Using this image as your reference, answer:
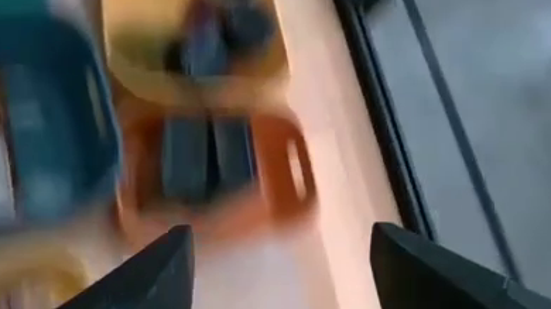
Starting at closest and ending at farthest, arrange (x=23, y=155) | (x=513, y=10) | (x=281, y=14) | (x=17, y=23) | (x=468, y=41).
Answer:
(x=17, y=23) → (x=23, y=155) → (x=281, y=14) → (x=468, y=41) → (x=513, y=10)

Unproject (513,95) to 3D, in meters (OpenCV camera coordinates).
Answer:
(1.095, -0.272, 2.242)

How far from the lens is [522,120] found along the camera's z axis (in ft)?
7.216

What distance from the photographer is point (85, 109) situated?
313 mm

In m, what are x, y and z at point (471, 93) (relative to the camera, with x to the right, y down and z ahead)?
(0.842, -0.261, 2.087)

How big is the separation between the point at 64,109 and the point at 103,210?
0.275ft

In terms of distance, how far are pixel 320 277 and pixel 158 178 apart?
18.6 cm

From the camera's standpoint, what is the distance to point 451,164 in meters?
1.855

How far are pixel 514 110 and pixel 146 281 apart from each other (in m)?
2.404

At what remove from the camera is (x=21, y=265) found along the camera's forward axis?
267 mm

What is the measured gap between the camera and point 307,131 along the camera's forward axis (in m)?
0.462

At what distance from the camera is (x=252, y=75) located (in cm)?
36.6

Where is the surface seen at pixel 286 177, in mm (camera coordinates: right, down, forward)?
(8, 19, 394)

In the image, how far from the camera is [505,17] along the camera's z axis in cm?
246.2

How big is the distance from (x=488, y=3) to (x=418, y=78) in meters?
0.816

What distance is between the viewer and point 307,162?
0.376 m

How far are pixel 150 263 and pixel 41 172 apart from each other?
0.287 metres

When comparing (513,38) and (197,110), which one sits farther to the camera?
(513,38)

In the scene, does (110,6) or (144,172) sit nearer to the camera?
(144,172)

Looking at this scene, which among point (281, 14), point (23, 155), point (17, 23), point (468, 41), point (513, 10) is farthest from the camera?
point (513, 10)

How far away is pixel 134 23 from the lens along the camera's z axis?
0.355 meters

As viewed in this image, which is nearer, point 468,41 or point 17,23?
point 17,23

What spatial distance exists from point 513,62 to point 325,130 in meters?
2.209
